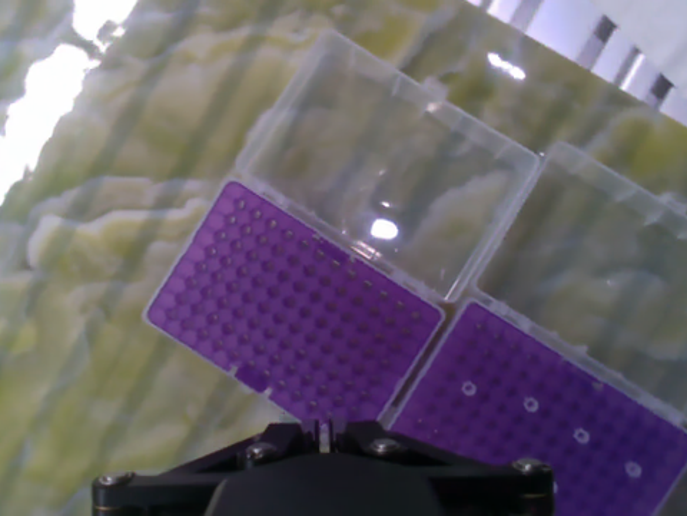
[request] From this vantage point, how far off is the spot at pixel (521, 341)? Report lengths in cm. Round it. Spell it out.
[reply] Twenty-nine centimetres.
[request] How far off is the spot at pixel (680, 52) from the spot at pixel (508, 194)? Report lengths in cm. Round it. Spell it out.
[reply] Eleven centimetres.
[request] Which lies at a shorter distance from the camera: the spot at pixel (643, 493) or the spot at pixel (65, 92)?
[reply] The spot at pixel (643, 493).
[request] What is the distance between the spot at pixel (65, 92) and the spot at pixel (435, 209), measured point to point? Report lengths in cm. Round it. Spell it out.
[reply] Twenty-one centimetres.
[request] Determine the distance from the spot at pixel (584, 265) to the spot at pixel (643, 493). Report lengths in cm. Round it. Spell it out.
[reply] Eleven centimetres.
[request] Does the spot at pixel (435, 209) fall at a range of less than 60 centimetres from the camera? Write 1 for yes and 0 for no.
[reply] 1
